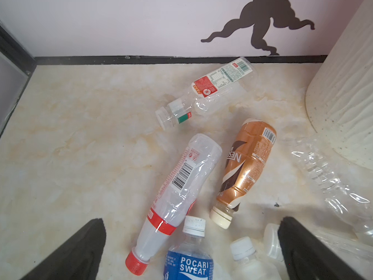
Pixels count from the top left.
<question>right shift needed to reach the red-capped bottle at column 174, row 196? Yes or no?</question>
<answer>No</answer>
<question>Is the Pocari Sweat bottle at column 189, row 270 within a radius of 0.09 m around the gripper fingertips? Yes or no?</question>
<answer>No</answer>
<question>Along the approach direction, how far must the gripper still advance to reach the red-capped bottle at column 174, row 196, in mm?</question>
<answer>~133 mm</answer>
